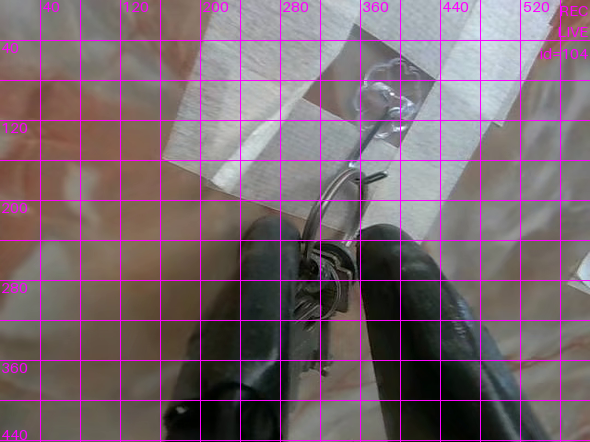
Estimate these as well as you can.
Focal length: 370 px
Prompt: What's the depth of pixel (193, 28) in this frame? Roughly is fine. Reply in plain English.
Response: Close to 9 centimetres.

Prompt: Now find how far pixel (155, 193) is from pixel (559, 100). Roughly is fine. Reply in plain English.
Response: The distance is about 15 centimetres.

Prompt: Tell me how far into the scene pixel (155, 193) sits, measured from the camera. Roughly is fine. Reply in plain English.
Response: Depth: 11 centimetres.

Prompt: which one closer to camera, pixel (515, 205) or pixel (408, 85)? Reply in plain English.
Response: Pixel (408, 85) sits closer.

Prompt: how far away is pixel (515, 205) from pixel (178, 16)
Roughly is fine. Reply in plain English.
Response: Best guess: 15 centimetres.

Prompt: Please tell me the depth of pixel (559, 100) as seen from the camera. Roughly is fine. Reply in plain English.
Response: About 14 centimetres from the camera.

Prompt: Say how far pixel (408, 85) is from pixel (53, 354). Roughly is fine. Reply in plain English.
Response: Roughly 14 centimetres.

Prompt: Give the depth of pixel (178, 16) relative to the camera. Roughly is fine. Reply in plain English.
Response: Maybe 9 centimetres.

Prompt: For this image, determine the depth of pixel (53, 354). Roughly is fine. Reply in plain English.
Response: 11 centimetres, roughly.

